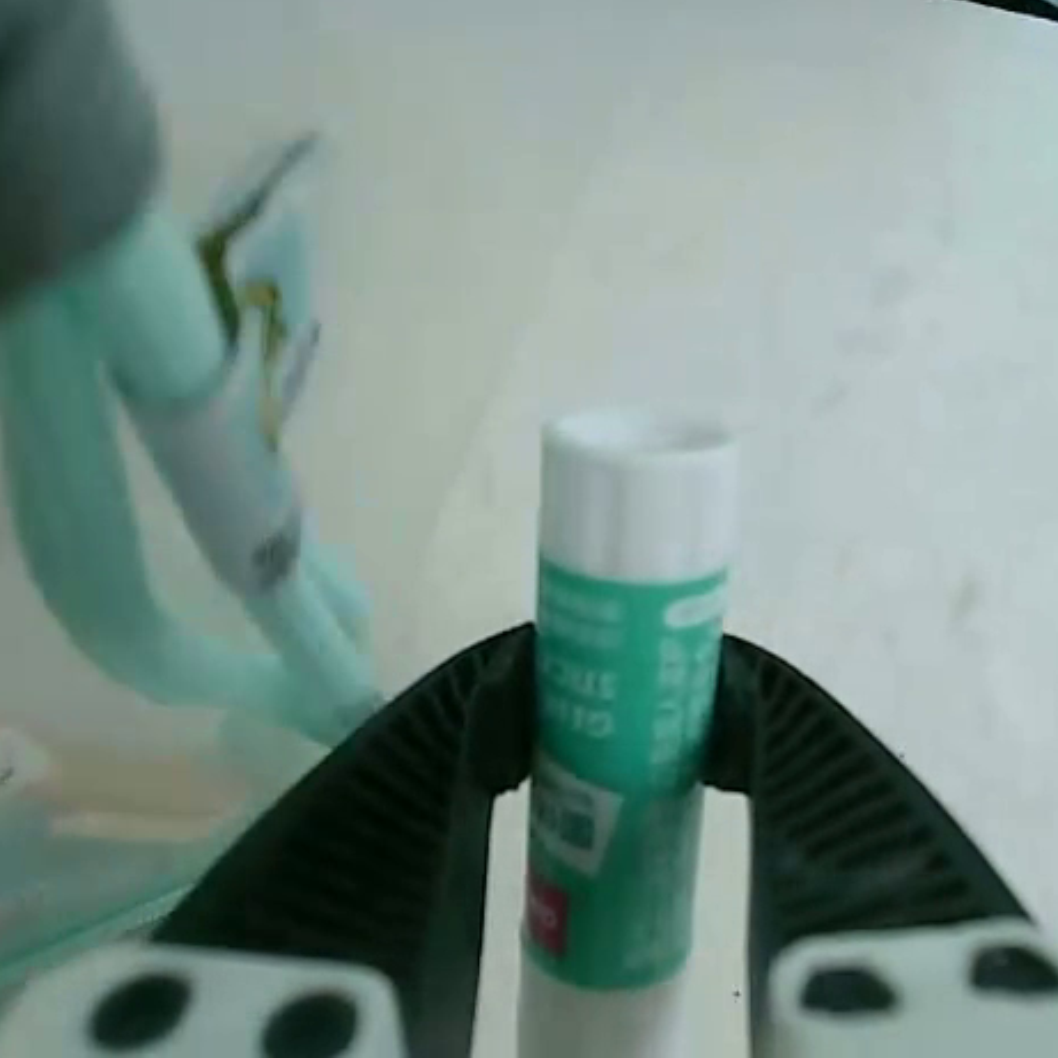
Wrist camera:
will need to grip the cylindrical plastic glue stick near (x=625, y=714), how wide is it roughly 0.02 m
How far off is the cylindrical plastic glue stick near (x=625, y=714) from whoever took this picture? roughly 0.12 m
